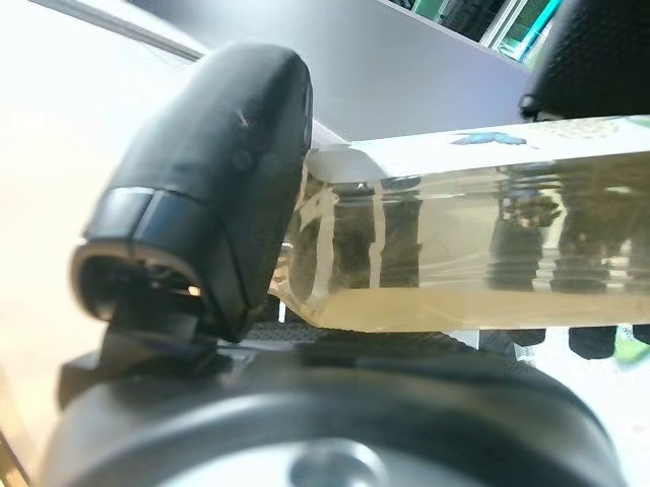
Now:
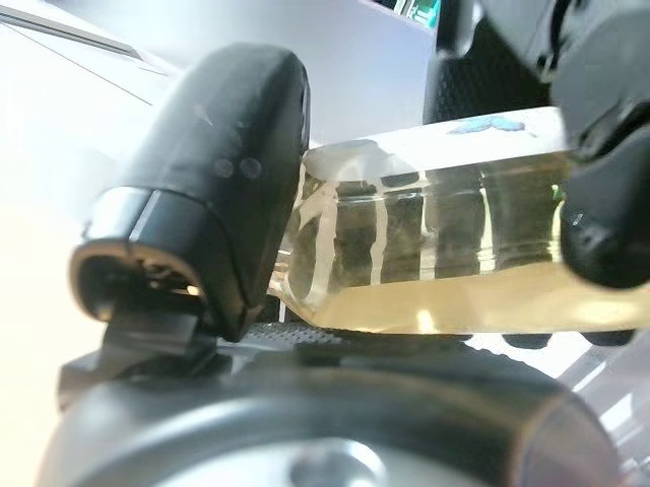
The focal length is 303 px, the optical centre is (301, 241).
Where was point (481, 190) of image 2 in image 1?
moved
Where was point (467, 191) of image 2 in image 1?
moved
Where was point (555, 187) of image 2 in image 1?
moved
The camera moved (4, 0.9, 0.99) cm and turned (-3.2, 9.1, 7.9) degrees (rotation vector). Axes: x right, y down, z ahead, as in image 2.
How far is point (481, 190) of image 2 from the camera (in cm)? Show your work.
In image 1: it moved, so can't triangulate
Depth ≈ 7.9 cm
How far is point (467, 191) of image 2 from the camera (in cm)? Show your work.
In image 1: it moved, so can't triangulate
Depth ≈ 8.0 cm
